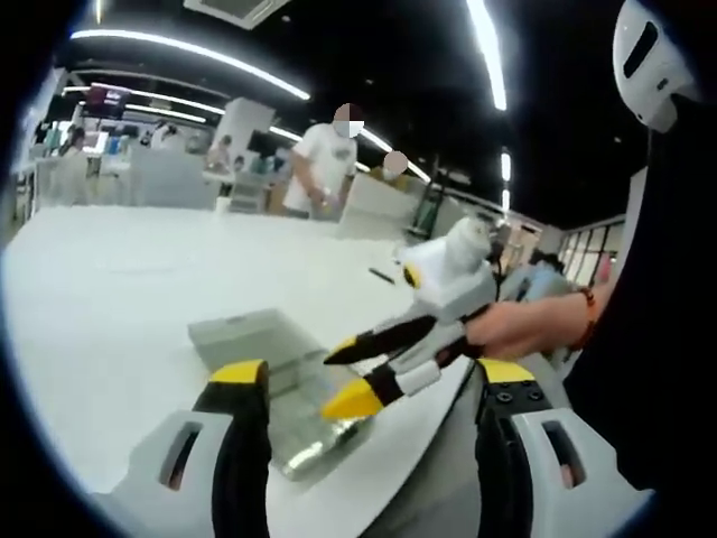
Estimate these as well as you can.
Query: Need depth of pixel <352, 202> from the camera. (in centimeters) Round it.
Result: 126
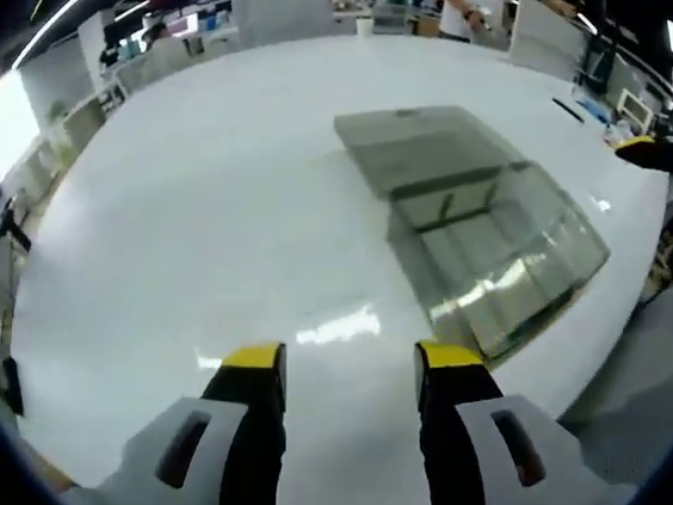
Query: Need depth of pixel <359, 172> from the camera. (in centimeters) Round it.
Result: 24
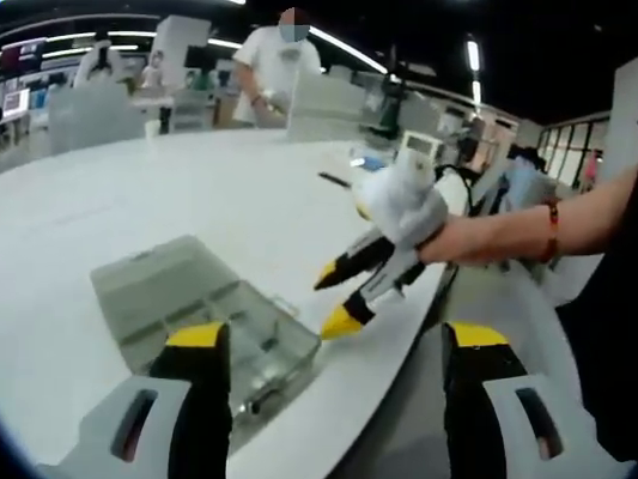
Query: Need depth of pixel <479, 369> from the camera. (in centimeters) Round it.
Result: 7
